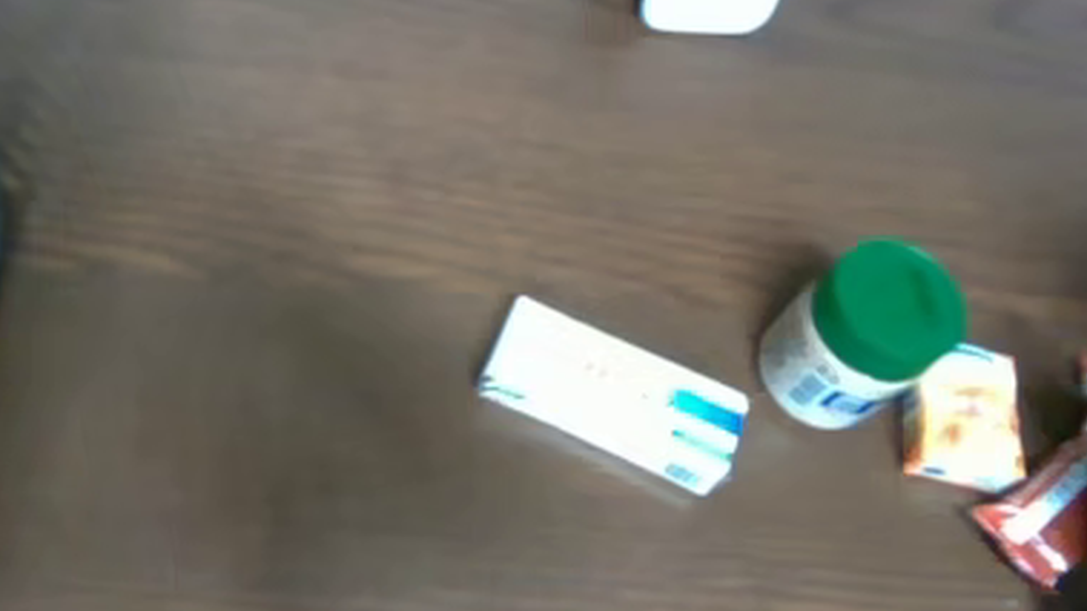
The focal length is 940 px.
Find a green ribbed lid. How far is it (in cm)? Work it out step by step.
Position in the image: (887, 294)
Edges: (838, 260), (937, 359)
Size in pixels = √((937 − 838)² + (359 − 260)²) = 140 px
Real size ≈ 6.2 cm
Depth = focal length × real size / size in pixels = 940 × 6.2 / 140 = 41.6 cm
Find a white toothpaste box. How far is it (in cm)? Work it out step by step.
Position in the image: (646, 408)
Edges: (497, 344), (733, 449)
Size in pixels = √((733 − 497)² + (449 − 344)²) = 258 px
Real size ≈ 12.3 cm
Depth = focal length × real size / size in pixels = 940 × 12.3 / 258 = 44.8 cm
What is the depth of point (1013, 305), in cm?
53.7
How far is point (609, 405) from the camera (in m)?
0.444
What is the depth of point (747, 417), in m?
0.478
